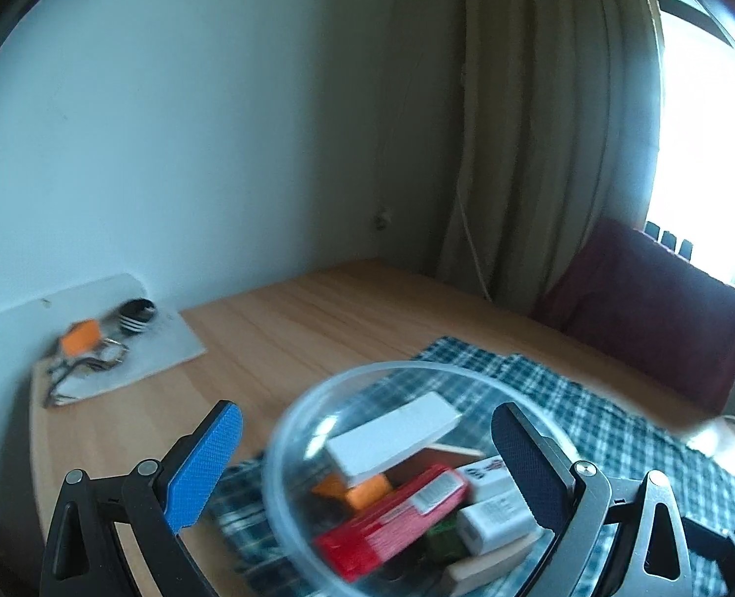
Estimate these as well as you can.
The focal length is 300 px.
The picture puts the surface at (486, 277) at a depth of 717 mm.
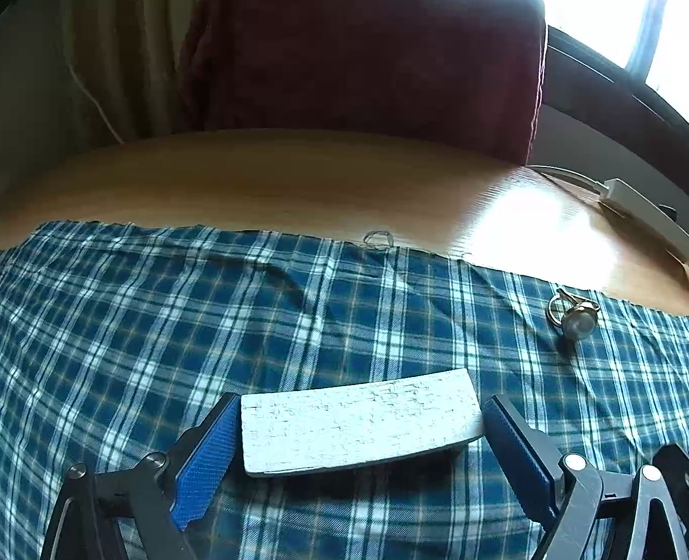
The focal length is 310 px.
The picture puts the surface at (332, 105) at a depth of 322 mm.
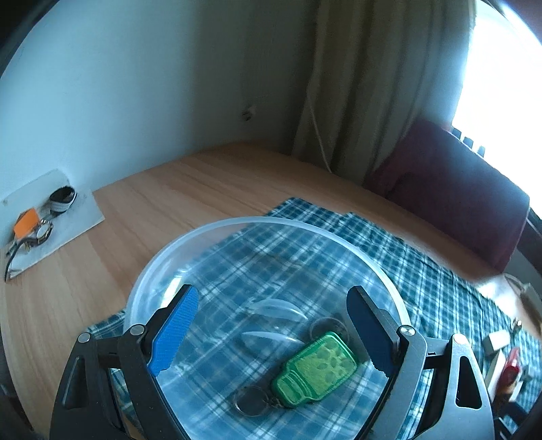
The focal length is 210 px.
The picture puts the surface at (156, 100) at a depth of 313 mm.
